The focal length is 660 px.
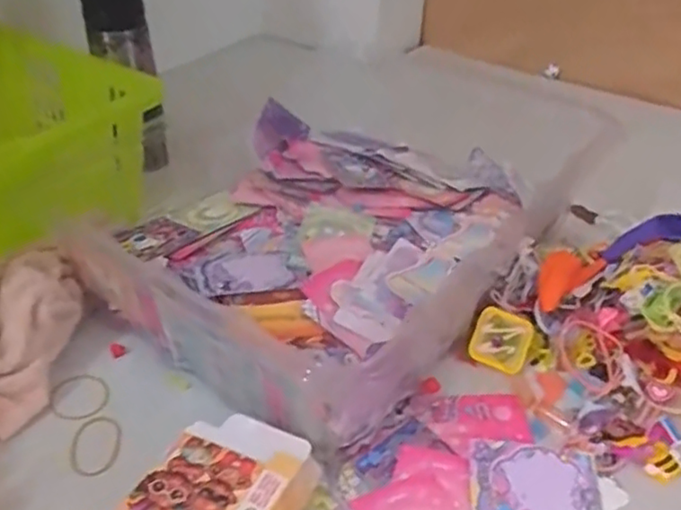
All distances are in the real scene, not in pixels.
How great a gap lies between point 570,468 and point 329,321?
0.20 meters

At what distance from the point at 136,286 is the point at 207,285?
0.176ft

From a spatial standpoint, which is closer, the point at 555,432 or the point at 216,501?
the point at 216,501

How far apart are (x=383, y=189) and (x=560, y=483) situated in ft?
1.02

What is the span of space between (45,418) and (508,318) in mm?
366

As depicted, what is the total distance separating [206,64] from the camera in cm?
91.0

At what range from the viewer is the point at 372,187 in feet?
2.07

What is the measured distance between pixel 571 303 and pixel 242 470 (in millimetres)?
294

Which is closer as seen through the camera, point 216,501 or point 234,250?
point 216,501

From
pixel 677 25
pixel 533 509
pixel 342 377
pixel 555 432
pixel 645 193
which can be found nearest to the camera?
pixel 342 377

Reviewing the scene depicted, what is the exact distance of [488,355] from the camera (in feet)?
1.74

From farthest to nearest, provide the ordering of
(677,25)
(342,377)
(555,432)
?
(677,25) > (555,432) > (342,377)

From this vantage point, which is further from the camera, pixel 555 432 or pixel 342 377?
pixel 555 432

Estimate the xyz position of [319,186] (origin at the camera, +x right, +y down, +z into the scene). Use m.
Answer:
(-0.020, -0.066, 0.637)

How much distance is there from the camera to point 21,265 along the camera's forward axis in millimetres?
504

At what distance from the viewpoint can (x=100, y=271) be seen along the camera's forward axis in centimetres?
50.6

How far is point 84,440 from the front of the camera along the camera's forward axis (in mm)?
467

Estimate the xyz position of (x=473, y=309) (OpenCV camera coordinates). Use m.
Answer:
(0.110, 0.045, 0.542)

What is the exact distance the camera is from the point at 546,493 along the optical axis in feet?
1.43

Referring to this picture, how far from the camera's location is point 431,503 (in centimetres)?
42.8

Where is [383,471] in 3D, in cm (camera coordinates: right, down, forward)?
(2.9, 14.8, 45.0)

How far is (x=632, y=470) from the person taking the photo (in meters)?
0.46

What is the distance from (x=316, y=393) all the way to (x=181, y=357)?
0.16 metres
